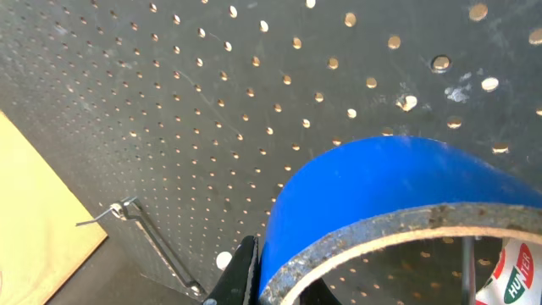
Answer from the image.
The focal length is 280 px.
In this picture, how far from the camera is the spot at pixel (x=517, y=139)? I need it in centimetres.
11cm
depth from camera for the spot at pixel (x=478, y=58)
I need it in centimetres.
10cm
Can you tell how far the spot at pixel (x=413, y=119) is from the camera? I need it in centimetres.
12cm
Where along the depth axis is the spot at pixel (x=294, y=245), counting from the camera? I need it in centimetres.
7cm
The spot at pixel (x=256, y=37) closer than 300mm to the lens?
yes
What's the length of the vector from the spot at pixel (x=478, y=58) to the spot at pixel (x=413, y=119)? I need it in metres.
0.03m
